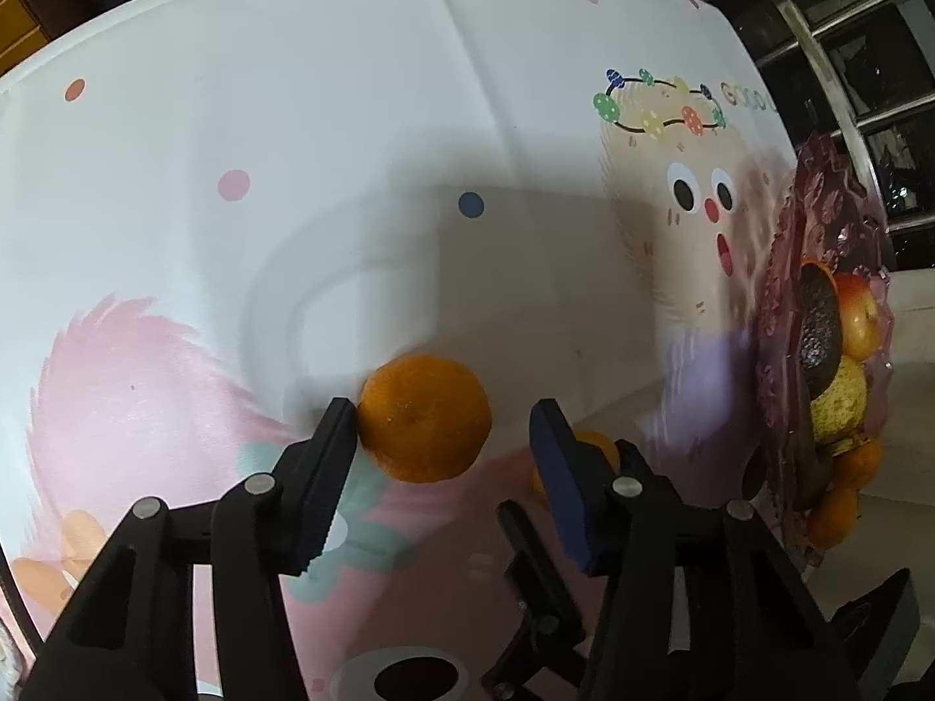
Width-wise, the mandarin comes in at 3.9 cm.
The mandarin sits 10.8 cm from the camera.
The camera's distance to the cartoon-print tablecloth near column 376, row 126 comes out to 14.4 cm.
